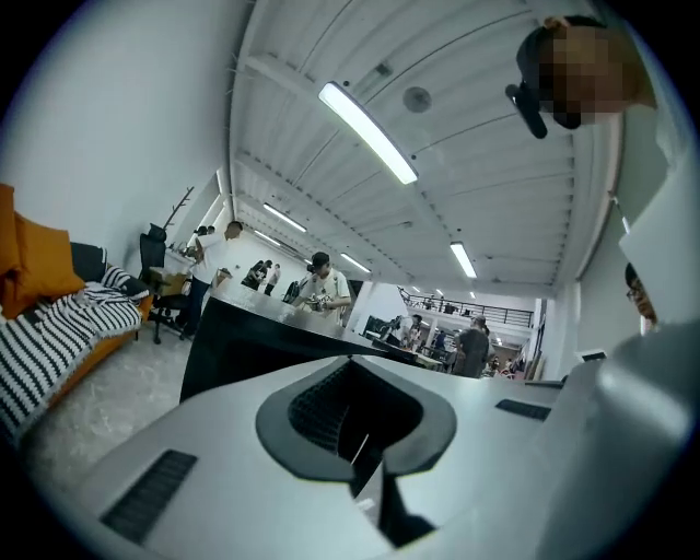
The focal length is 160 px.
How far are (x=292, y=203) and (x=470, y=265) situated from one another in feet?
11.523

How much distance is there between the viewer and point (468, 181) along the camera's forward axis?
1.438 metres

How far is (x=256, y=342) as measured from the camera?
15.8 centimetres

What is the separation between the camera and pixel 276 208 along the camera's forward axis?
3.569 m

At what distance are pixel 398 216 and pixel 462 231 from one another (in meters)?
1.019

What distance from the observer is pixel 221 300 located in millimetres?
137

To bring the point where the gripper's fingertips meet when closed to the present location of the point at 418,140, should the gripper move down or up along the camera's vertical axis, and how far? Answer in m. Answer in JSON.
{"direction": "up", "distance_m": 1.389}

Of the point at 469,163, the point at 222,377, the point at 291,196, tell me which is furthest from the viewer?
the point at 291,196

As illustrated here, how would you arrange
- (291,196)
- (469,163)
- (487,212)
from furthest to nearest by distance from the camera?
(291,196)
(487,212)
(469,163)

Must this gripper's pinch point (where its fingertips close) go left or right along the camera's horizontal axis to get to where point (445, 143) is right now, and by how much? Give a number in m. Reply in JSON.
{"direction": "right", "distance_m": 0.913}

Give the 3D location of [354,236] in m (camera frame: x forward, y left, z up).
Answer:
(3.605, -0.134, 0.882)

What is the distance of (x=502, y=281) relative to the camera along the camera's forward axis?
9.414 feet

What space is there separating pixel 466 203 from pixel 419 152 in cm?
89.3

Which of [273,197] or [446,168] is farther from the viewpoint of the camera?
[273,197]

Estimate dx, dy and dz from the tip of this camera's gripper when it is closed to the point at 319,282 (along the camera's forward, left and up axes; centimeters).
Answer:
(154.0, 29.9, -0.9)

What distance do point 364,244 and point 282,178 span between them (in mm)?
2189

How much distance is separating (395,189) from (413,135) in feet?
2.645

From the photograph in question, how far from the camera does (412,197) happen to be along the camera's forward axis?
1939mm

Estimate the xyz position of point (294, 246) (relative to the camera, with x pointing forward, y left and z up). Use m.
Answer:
(4.665, 1.578, 0.875)

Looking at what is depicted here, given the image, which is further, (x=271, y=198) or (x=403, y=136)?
(x=271, y=198)

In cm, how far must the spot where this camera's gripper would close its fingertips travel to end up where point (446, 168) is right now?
207.2

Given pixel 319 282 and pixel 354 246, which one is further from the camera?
pixel 354 246

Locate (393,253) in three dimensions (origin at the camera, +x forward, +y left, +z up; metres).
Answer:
(3.742, -1.026, 0.542)

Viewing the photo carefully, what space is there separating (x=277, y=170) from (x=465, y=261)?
341.5 cm

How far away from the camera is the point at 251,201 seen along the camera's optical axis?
3476mm

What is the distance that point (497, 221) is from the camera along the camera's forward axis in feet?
5.593

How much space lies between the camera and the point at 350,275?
5.165m
